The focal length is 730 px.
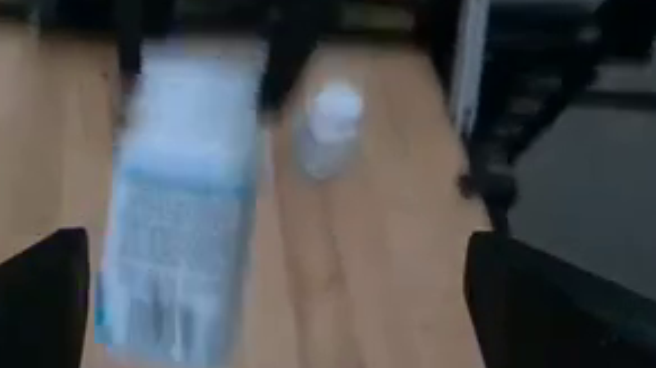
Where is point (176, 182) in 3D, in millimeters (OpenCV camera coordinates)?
(-40, 0, 188)

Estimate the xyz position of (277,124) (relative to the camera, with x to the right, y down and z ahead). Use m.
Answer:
(-0.051, -0.057, 0.696)

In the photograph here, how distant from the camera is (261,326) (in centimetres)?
57.1

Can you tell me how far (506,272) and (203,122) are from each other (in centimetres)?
10.9

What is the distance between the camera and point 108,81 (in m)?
0.661

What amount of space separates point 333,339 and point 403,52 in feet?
1.167

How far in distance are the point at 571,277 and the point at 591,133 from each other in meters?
2.222

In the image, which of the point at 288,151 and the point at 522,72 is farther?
the point at 522,72

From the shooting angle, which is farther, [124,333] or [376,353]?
[376,353]

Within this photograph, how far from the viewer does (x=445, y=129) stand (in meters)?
0.760

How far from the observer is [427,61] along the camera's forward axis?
81.2 cm

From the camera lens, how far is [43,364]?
82 mm

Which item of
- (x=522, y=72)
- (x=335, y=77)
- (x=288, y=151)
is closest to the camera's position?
(x=288, y=151)

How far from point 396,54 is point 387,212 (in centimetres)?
20.9

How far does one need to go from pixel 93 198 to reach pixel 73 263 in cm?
52.2

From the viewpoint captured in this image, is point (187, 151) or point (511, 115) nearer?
point (187, 151)

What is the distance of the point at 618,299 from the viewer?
88 millimetres

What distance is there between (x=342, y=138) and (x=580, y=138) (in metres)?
1.698

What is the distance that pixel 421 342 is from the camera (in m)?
0.610

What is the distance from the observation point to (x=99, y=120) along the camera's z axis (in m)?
0.635

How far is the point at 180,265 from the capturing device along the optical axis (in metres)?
0.194

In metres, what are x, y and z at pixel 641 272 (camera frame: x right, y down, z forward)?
(0.765, 0.216, 1.940)

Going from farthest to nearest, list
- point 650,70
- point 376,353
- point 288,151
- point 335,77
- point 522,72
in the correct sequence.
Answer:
point 650,70, point 522,72, point 335,77, point 288,151, point 376,353
